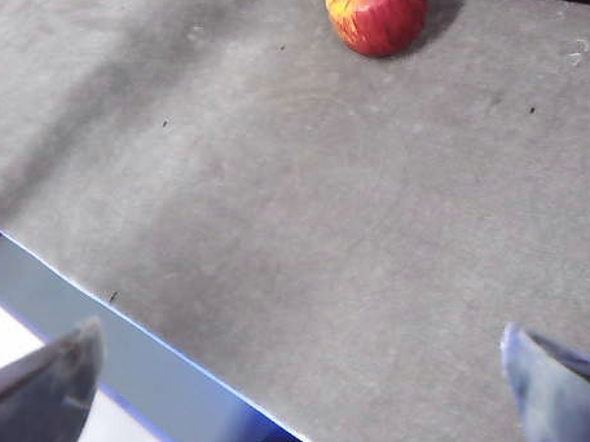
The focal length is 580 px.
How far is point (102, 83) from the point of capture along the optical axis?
1.869ft

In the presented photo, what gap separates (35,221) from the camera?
52.0 centimetres

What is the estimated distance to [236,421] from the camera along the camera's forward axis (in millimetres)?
1194

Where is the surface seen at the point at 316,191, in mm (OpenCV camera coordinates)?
(15, -21, 418)

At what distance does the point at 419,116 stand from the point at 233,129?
153 millimetres

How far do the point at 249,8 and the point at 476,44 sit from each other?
0.217 meters

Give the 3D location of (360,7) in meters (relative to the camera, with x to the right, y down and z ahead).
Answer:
(0.045, -0.146, 0.400)

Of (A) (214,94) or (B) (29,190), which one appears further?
(B) (29,190)

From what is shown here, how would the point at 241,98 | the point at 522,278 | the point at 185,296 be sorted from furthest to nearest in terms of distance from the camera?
the point at 241,98
the point at 185,296
the point at 522,278

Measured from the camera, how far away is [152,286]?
0.438m

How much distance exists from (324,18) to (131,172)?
20.8 cm

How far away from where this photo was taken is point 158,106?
524 mm

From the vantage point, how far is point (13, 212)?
0.537 meters

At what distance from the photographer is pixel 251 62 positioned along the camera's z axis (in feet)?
1.649

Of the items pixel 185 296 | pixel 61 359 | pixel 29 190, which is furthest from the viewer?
pixel 29 190

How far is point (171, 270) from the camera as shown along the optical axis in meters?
0.437

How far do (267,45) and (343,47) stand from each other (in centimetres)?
7.3

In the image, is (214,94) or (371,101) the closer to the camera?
(371,101)

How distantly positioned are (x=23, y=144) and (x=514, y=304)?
1.557 feet

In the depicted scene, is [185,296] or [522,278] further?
[185,296]

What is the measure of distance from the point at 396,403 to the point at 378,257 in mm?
93

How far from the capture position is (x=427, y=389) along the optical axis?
33.1cm

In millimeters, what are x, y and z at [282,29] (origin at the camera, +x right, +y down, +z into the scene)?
(-10, -166, 506)
